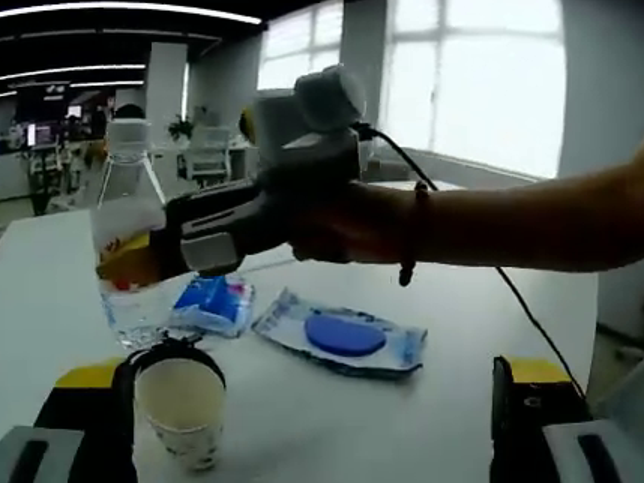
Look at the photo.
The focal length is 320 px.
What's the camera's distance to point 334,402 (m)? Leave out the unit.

0.302

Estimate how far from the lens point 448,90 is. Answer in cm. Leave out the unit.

237.0

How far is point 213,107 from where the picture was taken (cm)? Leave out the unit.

542.1

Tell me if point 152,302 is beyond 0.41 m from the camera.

No

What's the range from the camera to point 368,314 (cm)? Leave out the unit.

45.9

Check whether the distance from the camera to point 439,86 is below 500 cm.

Yes

